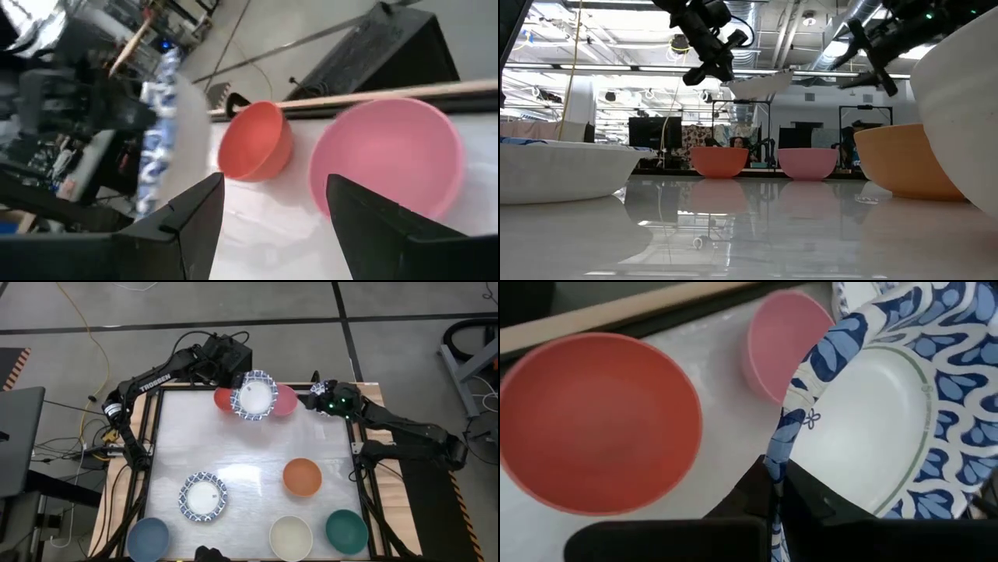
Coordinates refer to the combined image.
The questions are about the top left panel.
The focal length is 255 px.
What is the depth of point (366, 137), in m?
0.319
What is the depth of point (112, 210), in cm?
67.2
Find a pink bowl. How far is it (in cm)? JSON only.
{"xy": [386, 156], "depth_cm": 30.8}
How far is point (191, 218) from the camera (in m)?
0.066
